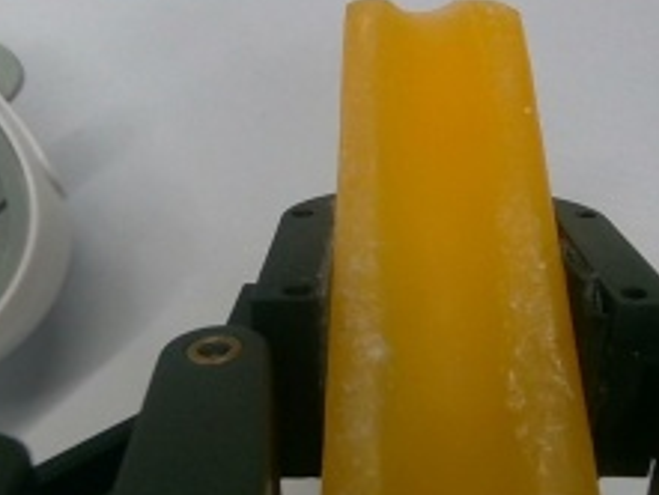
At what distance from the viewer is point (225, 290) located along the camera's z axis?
214 millimetres

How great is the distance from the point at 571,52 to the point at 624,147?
4.2 centimetres

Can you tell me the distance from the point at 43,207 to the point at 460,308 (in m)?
0.128

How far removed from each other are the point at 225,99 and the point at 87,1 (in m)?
0.066

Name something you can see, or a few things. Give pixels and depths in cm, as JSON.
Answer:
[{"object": "orange-yellow soap bar", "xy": [451, 278], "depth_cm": 8.3}]

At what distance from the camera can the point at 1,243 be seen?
180 mm

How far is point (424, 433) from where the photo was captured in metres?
0.072

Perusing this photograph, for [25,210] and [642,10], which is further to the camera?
[642,10]

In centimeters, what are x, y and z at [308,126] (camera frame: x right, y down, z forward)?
(-0.7, -4.3, 23.1)

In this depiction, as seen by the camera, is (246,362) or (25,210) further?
(25,210)

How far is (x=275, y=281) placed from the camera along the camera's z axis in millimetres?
87

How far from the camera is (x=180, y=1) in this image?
24.9 centimetres

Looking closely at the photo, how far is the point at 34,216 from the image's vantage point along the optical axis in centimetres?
16.7

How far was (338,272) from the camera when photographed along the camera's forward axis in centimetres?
8.7

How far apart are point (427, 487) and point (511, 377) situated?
0.017 meters

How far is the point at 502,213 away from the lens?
0.088m

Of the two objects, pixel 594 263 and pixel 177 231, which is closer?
pixel 594 263

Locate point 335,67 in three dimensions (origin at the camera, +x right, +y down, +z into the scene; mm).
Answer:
(3, -66, 239)
